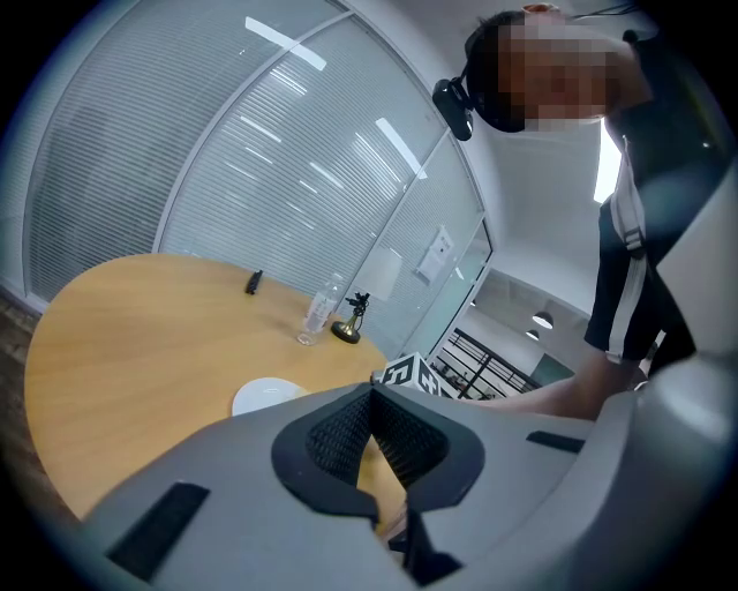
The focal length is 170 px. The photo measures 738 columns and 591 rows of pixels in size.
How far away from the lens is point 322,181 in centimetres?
79.1

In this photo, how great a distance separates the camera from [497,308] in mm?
3754

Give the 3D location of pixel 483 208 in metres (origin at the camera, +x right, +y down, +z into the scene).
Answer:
(1.317, -1.014, 1.677)

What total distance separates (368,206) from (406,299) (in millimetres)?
923

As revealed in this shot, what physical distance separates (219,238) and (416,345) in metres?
2.24

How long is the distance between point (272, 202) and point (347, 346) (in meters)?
0.75

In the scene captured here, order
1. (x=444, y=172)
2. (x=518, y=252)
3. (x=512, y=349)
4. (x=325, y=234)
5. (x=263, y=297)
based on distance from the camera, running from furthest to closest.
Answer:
(x=512, y=349), (x=518, y=252), (x=444, y=172), (x=325, y=234), (x=263, y=297)

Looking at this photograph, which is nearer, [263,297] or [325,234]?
[263,297]

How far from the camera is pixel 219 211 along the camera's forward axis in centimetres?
59.6

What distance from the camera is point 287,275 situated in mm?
908

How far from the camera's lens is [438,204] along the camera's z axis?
4.283 feet

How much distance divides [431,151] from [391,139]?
0.39 metres

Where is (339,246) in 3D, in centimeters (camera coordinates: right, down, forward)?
(-18.1, -29.6, 100.9)

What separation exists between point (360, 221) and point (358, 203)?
105 millimetres

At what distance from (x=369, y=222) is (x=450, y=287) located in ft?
4.70

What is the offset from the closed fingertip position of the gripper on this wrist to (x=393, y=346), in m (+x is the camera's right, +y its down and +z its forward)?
(0.257, 0.513, 1.759)

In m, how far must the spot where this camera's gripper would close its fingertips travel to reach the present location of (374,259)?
0.56

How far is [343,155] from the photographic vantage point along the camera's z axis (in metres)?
0.78

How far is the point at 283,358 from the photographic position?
0.38 metres

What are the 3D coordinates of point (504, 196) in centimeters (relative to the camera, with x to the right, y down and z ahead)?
(179.8, -132.5, 179.2)

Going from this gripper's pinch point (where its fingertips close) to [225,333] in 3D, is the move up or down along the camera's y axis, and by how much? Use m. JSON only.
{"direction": "down", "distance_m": 0.034}

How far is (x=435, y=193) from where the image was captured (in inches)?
48.52

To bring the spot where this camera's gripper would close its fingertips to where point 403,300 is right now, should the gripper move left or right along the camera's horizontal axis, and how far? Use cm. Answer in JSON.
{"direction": "right", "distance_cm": 29.8}

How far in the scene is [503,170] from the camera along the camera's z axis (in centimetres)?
154.2

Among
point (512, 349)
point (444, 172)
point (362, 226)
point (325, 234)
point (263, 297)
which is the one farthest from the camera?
point (512, 349)

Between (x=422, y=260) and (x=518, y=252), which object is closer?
(x=422, y=260)

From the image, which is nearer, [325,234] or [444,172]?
[325,234]
